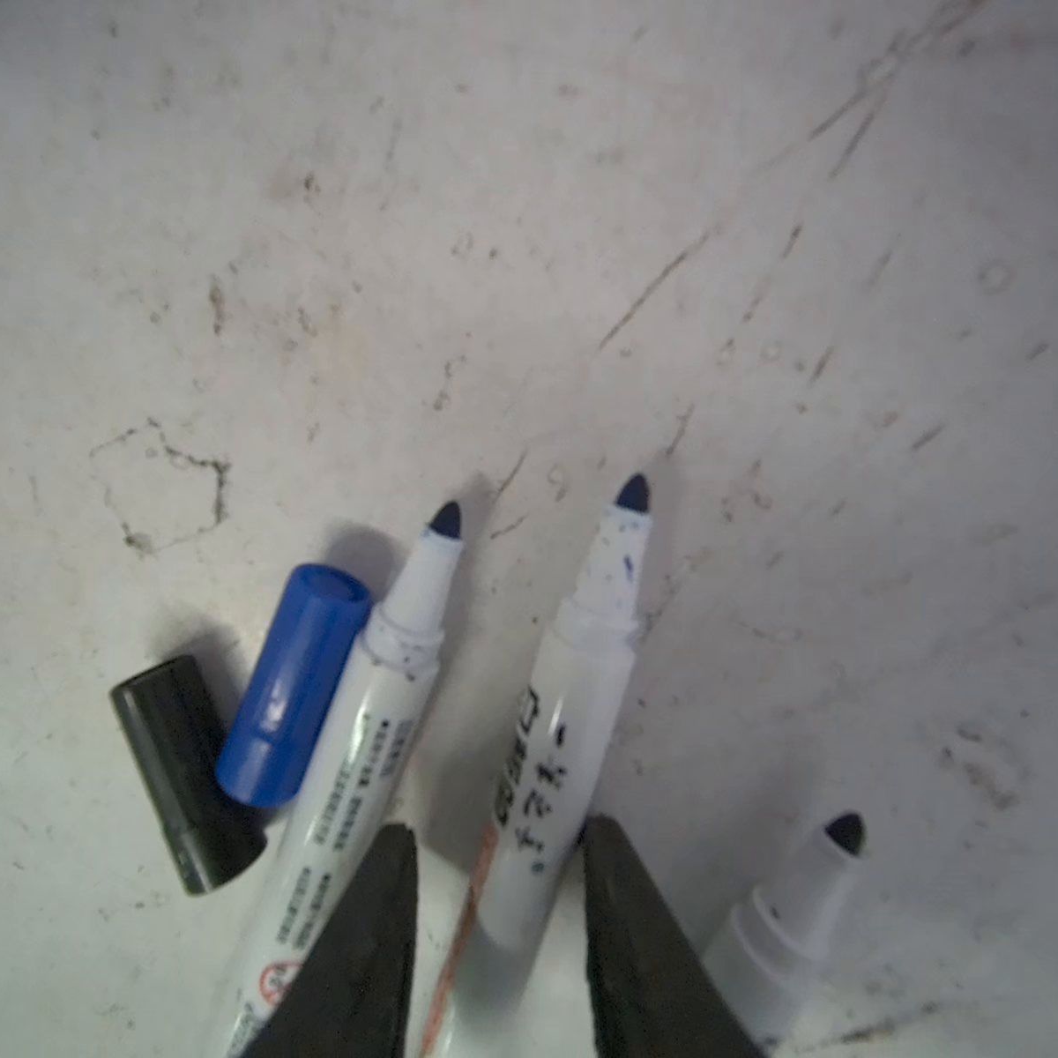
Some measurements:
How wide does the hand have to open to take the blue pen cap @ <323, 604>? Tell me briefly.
0.012 metres
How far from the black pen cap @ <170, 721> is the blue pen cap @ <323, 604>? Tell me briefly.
0.033 metres or so.
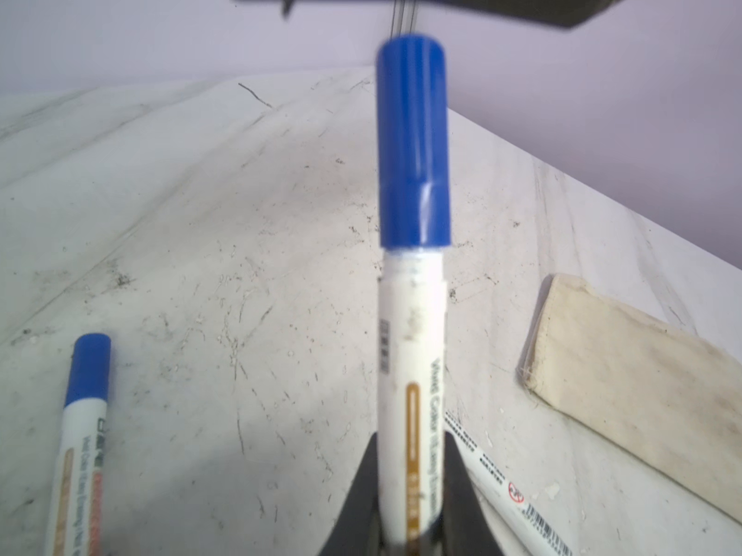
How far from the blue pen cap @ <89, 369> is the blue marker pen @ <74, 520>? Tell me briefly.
0.060 metres or so.
